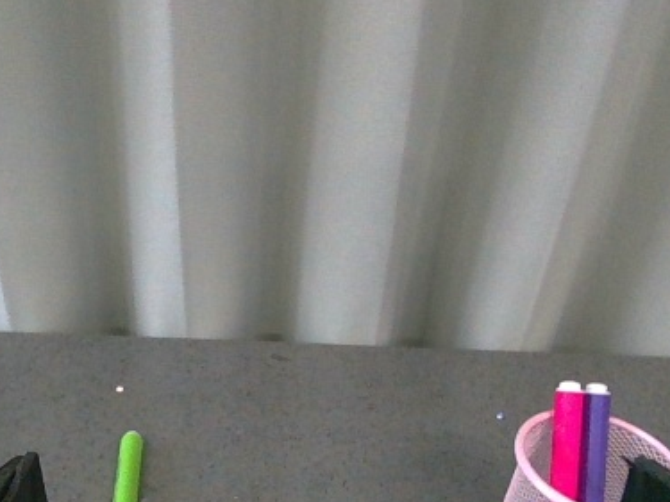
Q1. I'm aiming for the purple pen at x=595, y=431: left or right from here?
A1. Right, judging by the image.

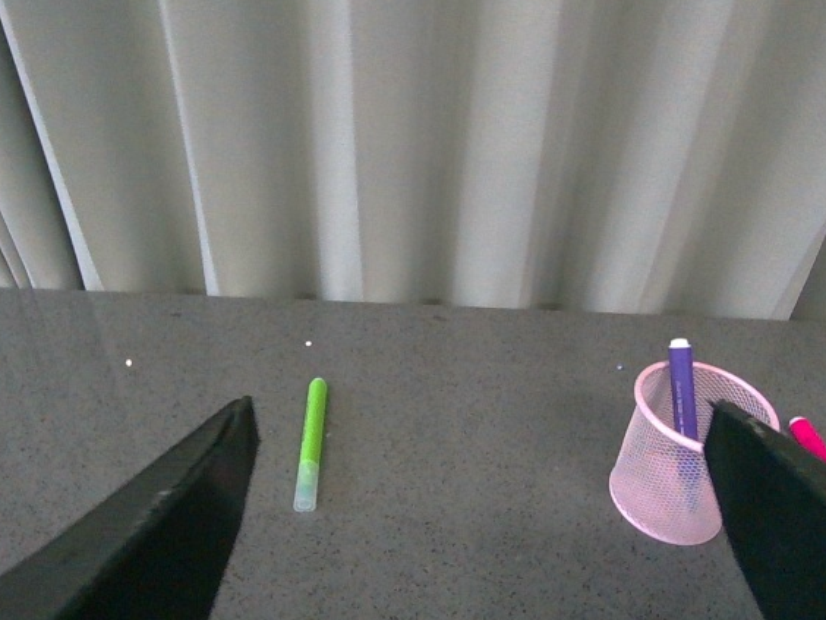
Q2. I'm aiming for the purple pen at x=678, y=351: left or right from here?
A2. Right, judging by the image.

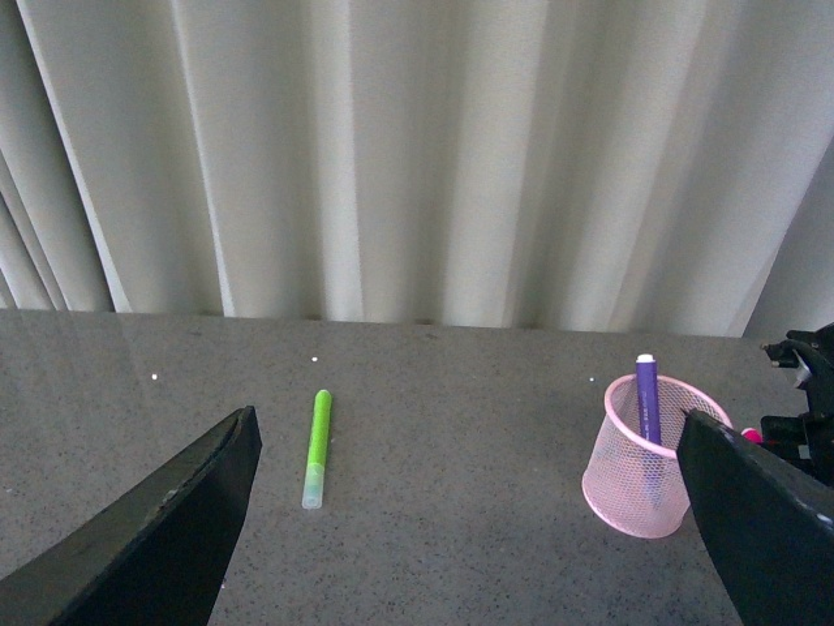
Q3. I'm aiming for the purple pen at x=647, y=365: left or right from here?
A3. Right, judging by the image.

